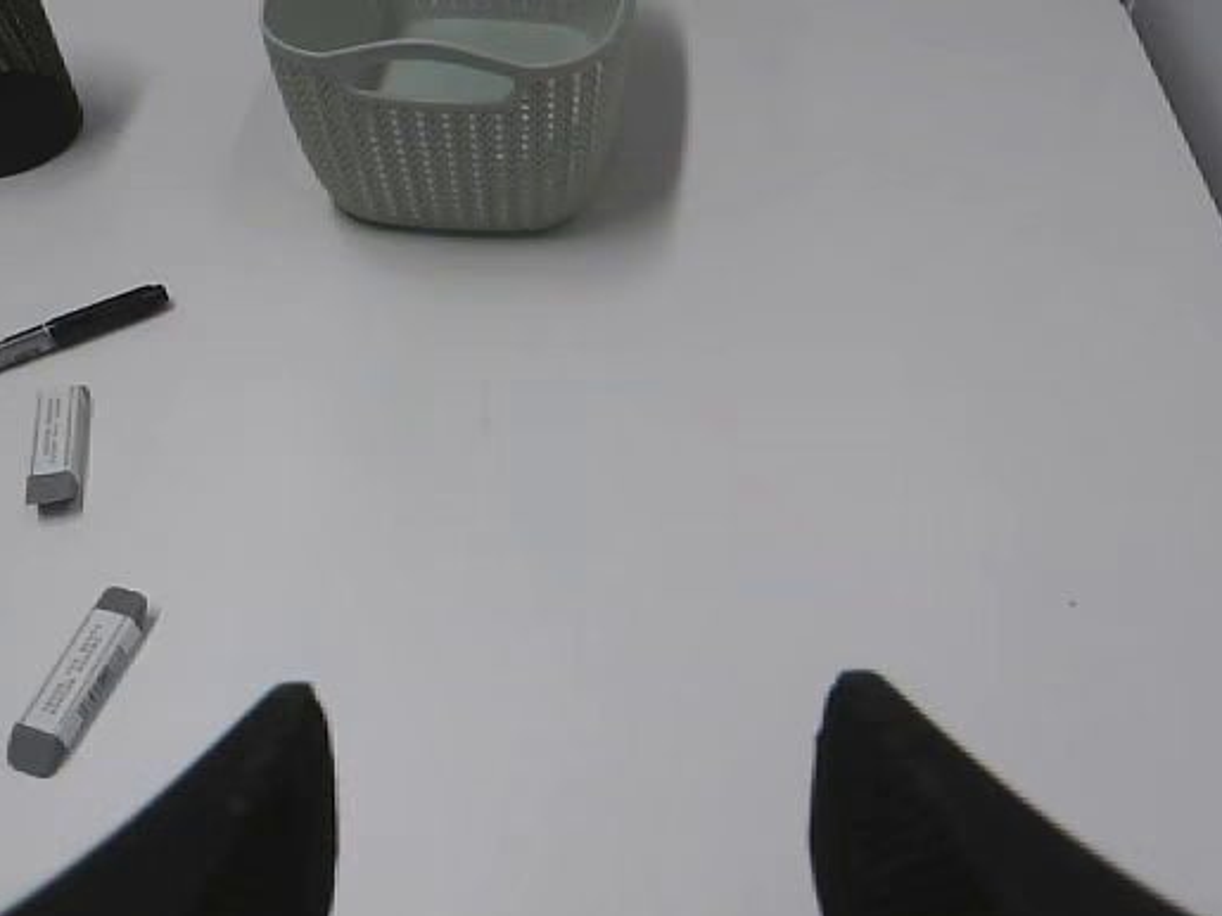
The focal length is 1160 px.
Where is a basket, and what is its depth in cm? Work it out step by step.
Location: (440, 112)
Edges: (290, 116), (620, 116)
Size in the image = 620 − 290 = 330 px
Physical size ≈ 13.8 cm
Depth = focal length × physical size / size in the image = 1160 × 13.8 / 330 = 48.5 cm
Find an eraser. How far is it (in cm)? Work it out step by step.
Location: (98, 653)
Edges: (22, 770), (138, 593)
Size in the image = √((138 − 22)² + (770 − 593)²) = 212 px
Physical size ≈ 6.6 cm
Depth = focal length × physical size / size in the image = 1160 × 6.6 / 212 = 36.1 cm
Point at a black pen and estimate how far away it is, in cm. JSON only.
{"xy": [129, 307], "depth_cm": 49.1}
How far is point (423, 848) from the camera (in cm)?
35.4
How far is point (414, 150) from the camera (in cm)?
48.3
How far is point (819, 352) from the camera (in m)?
0.49
